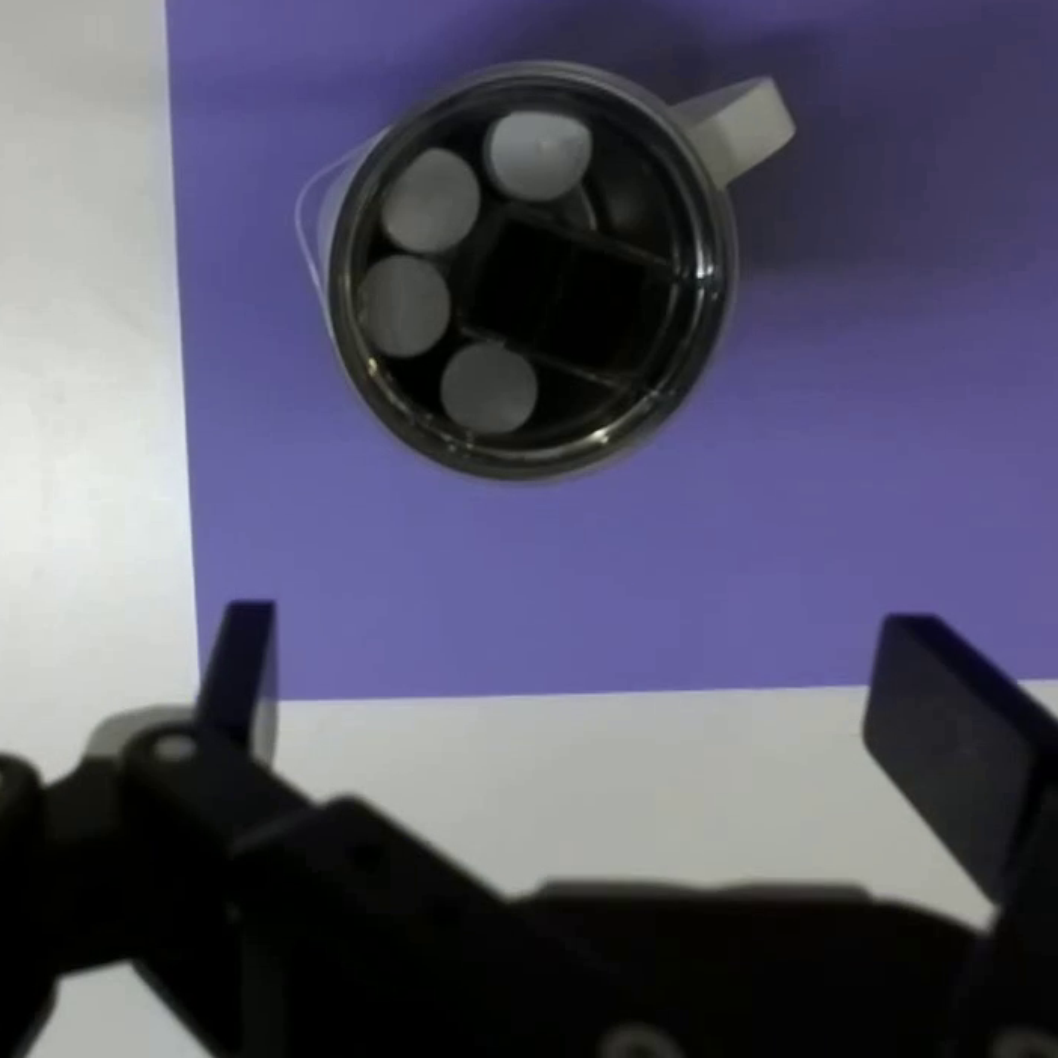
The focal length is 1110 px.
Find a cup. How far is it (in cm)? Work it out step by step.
Position in the image: (517, 234)
Opposite edges: (520, 478), (553, 62)
Apparent size = √((553 − 520)² + (478 − 62)²) = 417 px
Physical size ≈ 8.5 cm
Depth = focal length × physical size / apparent size = 1110 × 8.5 / 417 = 22.6 cm
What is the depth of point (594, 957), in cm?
7.9
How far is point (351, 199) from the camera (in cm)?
22.3
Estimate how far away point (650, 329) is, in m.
0.241
